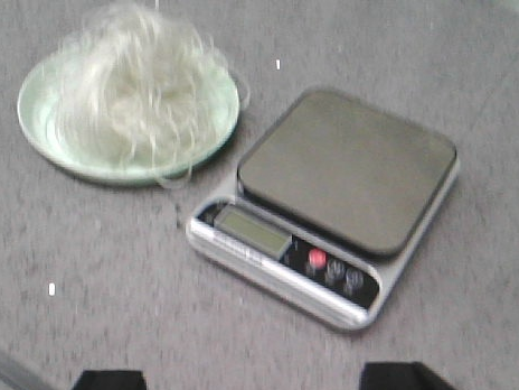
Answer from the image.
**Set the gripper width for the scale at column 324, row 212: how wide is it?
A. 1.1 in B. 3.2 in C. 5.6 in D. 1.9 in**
C

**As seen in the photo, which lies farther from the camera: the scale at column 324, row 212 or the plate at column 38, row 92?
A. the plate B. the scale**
A

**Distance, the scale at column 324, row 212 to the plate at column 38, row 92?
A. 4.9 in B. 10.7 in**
B

